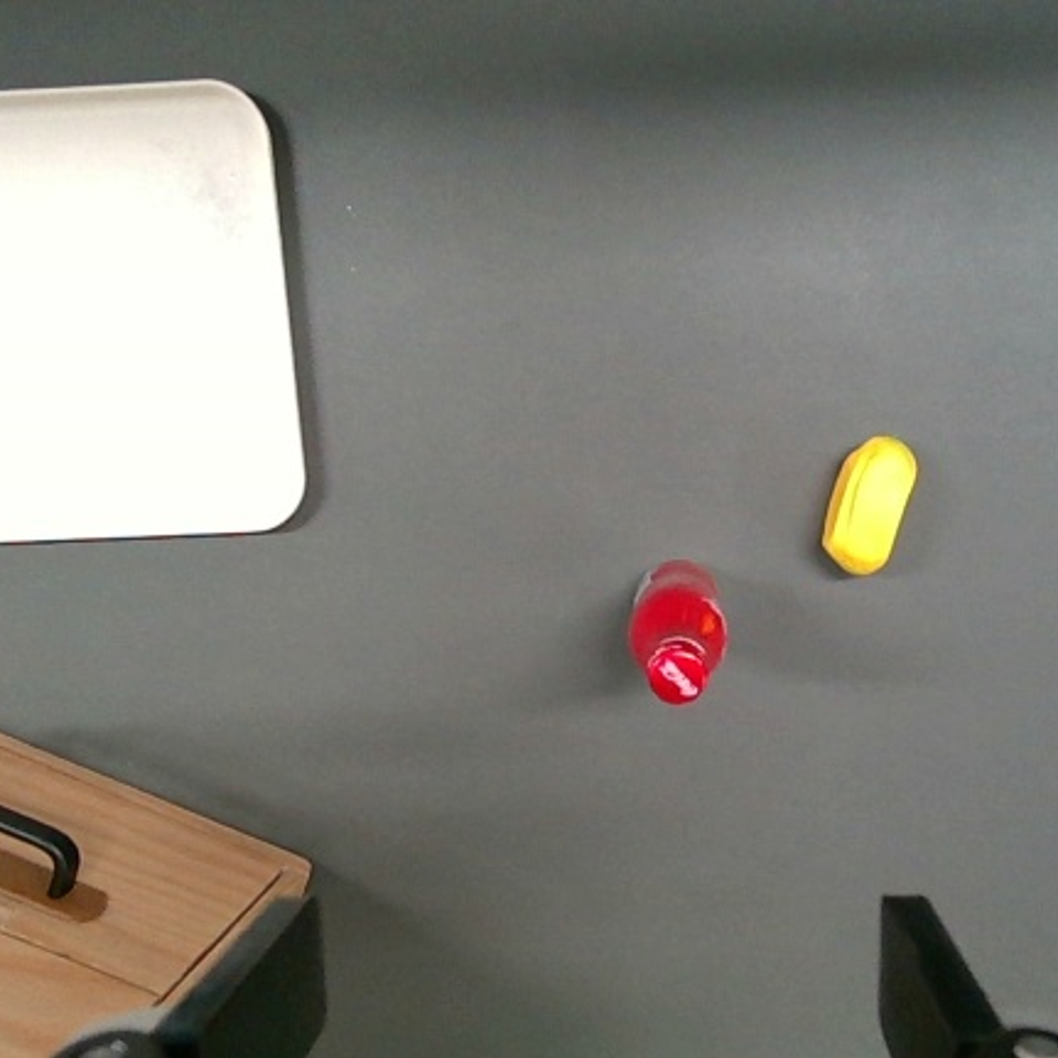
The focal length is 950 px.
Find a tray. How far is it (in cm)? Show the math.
Pixel: (62, 305)
Edges: (62, 89), (81, 537)
Size in the image = sqrt((81 - 62)^2 + (537 - 89)^2) = 448 px
Actual size: about 27.3 cm
Depth = focal length * actual size / size in the image = 950 * 27.3 / 448 = 57.9 cm
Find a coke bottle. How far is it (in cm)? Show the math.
Pixel: (681, 629)
Edges: (629, 632), (727, 632)
Size in the image = 727 - 629 = 98 px
Actual size: about 5.1 cm
Depth = focal length * actual size / size in the image = 950 * 5.1 / 98 = 49.4 cm
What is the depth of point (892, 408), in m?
0.600
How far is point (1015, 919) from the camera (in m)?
0.669
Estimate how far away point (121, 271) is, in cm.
58.1
